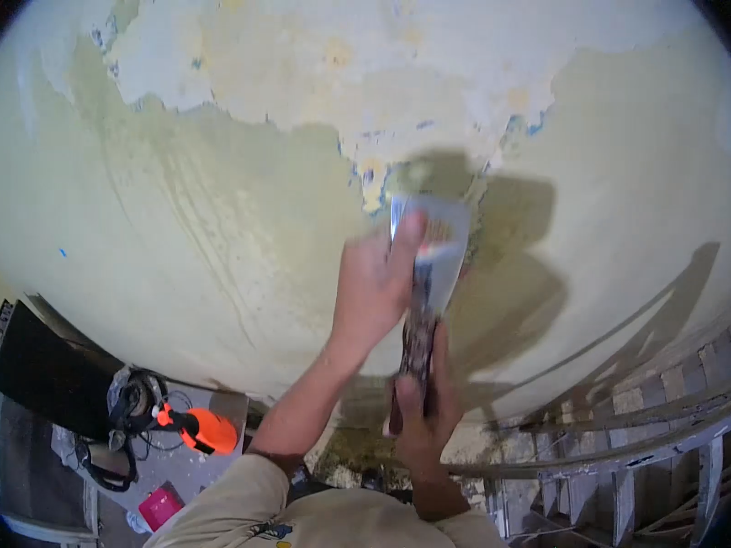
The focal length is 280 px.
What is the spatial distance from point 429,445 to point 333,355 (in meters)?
0.12

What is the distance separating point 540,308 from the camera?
1.103 feet

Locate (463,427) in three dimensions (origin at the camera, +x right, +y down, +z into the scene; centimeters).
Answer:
(52.7, 81.6, 126.5)

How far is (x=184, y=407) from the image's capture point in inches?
29.13

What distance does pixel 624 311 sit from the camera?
325 millimetres

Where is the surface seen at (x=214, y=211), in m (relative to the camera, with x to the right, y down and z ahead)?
(-0.136, -0.057, 0.224)

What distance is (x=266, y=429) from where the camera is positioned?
264 mm

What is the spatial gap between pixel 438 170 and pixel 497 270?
14.2 cm

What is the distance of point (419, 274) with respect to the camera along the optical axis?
0.21 meters

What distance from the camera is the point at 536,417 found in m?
1.15

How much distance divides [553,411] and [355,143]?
162.2 cm

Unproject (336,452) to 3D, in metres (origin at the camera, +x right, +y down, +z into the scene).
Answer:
(-0.140, 0.896, 1.200)

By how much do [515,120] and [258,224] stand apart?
0.22 metres

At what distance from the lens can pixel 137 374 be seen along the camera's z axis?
0.78 meters

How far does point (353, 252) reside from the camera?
20.4cm

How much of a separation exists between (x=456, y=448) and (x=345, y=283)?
4.714 ft

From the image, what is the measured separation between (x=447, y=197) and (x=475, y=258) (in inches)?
3.24

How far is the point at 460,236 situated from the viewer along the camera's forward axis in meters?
0.21
